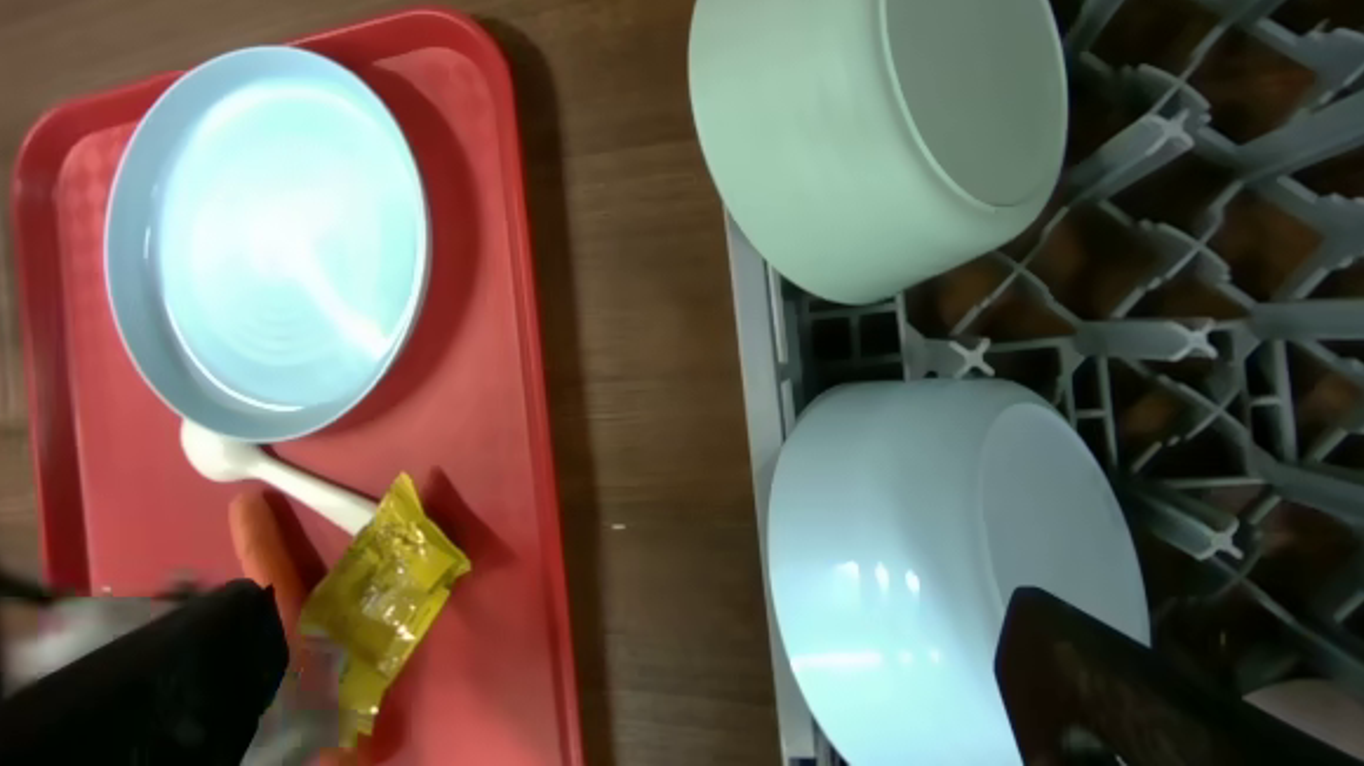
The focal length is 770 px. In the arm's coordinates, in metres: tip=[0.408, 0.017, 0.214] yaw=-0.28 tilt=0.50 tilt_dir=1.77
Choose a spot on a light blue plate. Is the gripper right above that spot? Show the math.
Light blue plate: at (266, 236)
Spot straight below the gripper: (741, 470)
Offset right in the image ≈ -0.243 m
Offset up in the image ≈ 0.089 m
Image right, in the arm's axes = (cos(yaw), sin(yaw)) = (cos(-0.28), sin(-0.28)) = (0.961, -0.276)
Image up, in the arm's axes = (-sin(yaw), cos(yaw)) = (0.276, 0.961)
Move = offset right × image right + offset up × image up = -0.243 × (0.961, -0.276) + 0.089 × (0.276, 0.961) = (-0.209, 0.153) m
Target = tip + move = (0.408, 0.017) + (-0.209, 0.153) = (0.199, 0.170) m
Distance to move = √((-0.209)² + 0.153²) = 0.259 m
Lined up (within 0.02 m)? 0.259 ≥ 0.02, so no
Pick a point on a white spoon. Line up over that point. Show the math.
White spoon: at (276, 475)
Spot straight below the gripper: (741, 470)
Offset right in the image ≈ -0.236 m
Offset up in the image ≈ -0.028 m
Image right, in the arm's axes = (cos(yaw), sin(yaw)) = (cos(-0.28), sin(-0.28)) = (0.961, -0.276)
Image up, in the arm's axes = (-sin(yaw), cos(yaw)) = (0.276, 0.961)
Move = offset right × image right + offset up × image up = -0.236 × (0.961, -0.276) + (-0.028) × (0.276, 0.961) = (-0.235, 0.038) m
Target = tip + move = (0.408, 0.017) + (-0.235, 0.038) = (0.173, 0.055) m
Distance to move = √((-0.235)² + 0.038²) = 0.238 m
Lined up to begin with (within 0.02 m)? 0.238 ≥ 0.02, so no
